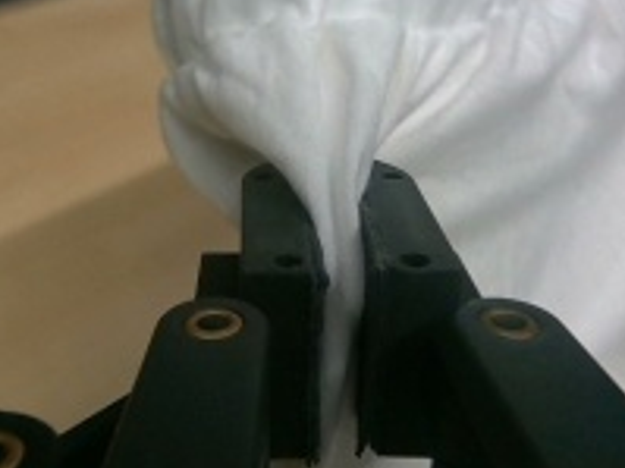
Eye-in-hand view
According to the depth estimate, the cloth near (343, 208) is 9.8 cm from the camera.
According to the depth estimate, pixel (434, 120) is 13.3 cm from the camera.
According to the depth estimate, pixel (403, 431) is 8.4 cm from the camera.
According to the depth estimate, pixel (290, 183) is 10.3 cm from the camera.
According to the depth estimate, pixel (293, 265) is 8.4 cm from the camera.
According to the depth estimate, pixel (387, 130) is 12.4 cm from the camera.
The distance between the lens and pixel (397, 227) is 9.1 cm.
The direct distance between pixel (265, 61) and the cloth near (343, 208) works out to 3.2 cm.
